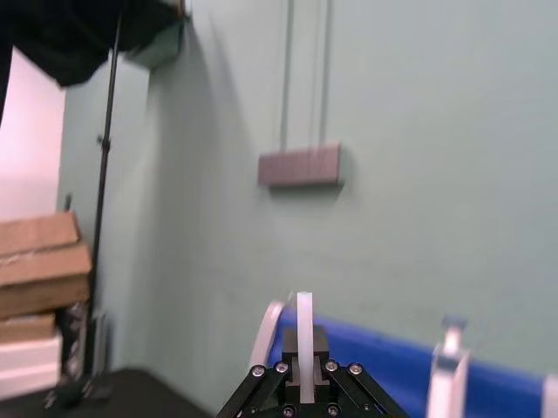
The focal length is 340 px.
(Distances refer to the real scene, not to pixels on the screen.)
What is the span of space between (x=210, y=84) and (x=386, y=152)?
737mm

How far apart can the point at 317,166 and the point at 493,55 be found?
0.404 metres

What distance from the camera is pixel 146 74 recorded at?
1.542m

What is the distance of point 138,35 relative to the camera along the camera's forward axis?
3.784 feet

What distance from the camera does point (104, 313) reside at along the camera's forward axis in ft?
5.125

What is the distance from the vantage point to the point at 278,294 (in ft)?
3.038

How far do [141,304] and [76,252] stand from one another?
0.492 meters

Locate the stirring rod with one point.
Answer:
(305, 316)

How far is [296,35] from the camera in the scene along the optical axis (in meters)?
0.946

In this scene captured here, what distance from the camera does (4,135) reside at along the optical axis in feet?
6.987

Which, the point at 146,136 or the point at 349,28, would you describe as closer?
the point at 349,28

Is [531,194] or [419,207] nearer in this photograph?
[531,194]

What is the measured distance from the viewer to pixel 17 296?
150.4 cm

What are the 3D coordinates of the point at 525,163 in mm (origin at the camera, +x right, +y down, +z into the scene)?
(414, -88, 580)

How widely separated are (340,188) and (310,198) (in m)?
0.090

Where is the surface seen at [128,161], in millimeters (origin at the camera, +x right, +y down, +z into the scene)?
(-723, -250, 1606)

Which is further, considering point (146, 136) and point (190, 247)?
point (146, 136)

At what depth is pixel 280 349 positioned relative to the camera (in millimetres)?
398
